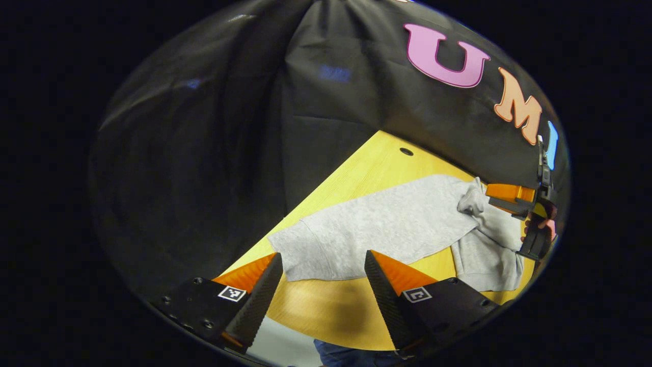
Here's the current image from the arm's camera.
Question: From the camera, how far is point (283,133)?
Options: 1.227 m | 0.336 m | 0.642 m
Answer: 0.642 m

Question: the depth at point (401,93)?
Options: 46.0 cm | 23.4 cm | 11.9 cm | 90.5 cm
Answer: 46.0 cm

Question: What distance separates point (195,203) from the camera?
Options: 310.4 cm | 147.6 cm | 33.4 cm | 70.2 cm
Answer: 33.4 cm

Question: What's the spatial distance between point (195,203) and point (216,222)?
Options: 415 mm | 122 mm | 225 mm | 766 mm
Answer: 122 mm

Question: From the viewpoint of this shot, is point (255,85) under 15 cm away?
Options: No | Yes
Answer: No

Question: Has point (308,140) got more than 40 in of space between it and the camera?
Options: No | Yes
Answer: No

